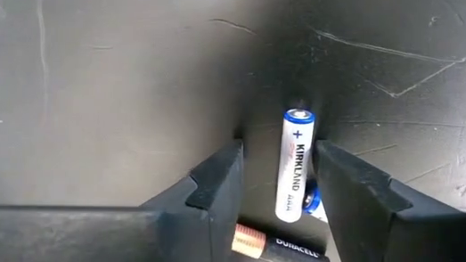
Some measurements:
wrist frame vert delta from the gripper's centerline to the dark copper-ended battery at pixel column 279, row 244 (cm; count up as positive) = -4
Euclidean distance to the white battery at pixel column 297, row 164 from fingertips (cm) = 1
